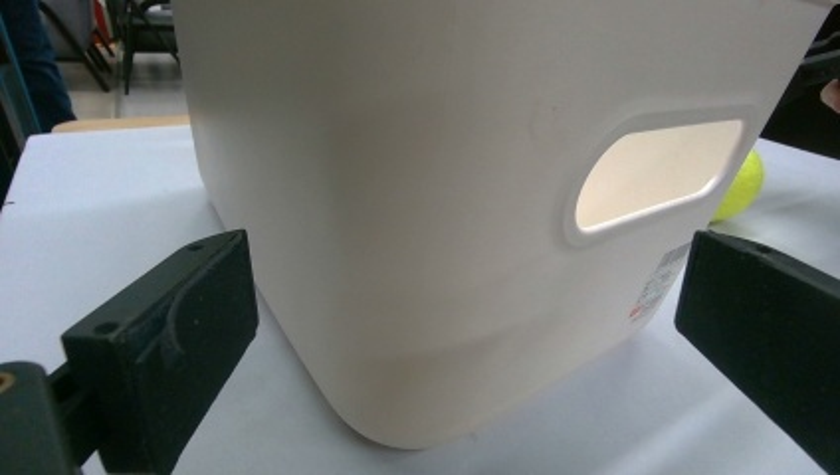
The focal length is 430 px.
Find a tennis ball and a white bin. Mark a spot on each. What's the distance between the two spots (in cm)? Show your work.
Tennis ball: at (745, 189), depth ≈ 30.9 cm
White bin: at (470, 153), depth ≈ 8.8 cm
Difference in the image plane ≈ 22.8 cm
Depth difference = 30.9 - 8.8 = 22.1 cm
Distance = √(difference in the image plane² + depth difference²) = √(22.8² + 22.1²) = 31.8 cm
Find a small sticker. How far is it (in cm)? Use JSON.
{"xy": [672, 262], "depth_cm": 18.1}
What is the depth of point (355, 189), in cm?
9.6
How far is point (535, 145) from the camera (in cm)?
9.3
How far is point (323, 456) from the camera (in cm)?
15.0
